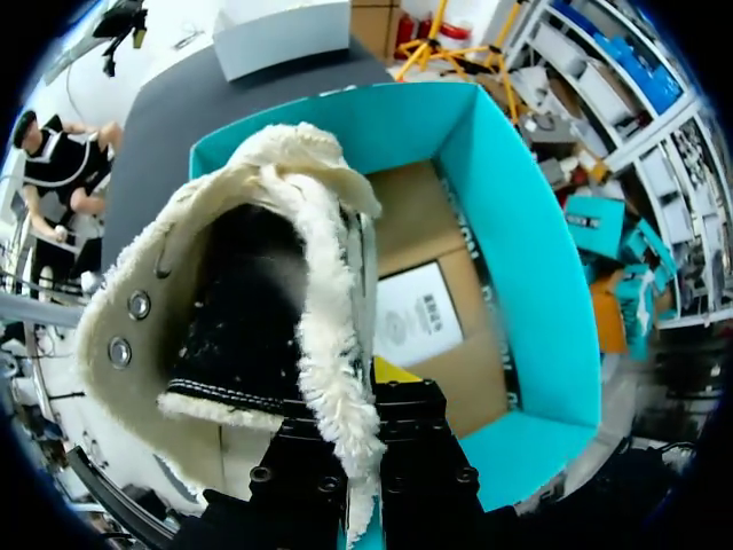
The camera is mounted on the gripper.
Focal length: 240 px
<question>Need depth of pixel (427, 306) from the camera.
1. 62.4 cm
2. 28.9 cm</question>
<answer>2. 28.9 cm</answer>
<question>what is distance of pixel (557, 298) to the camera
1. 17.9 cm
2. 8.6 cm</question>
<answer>1. 17.9 cm</answer>
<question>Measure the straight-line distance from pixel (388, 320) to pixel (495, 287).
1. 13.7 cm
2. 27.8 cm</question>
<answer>1. 13.7 cm</answer>
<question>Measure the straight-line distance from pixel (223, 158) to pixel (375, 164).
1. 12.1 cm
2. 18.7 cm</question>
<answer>2. 18.7 cm</answer>
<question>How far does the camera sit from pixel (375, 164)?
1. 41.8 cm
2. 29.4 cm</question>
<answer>2. 29.4 cm</answer>
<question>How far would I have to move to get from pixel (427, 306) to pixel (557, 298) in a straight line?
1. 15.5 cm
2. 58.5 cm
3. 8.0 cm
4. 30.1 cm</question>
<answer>1. 15.5 cm</answer>
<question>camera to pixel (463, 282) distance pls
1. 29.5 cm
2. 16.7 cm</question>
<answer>1. 29.5 cm</answer>
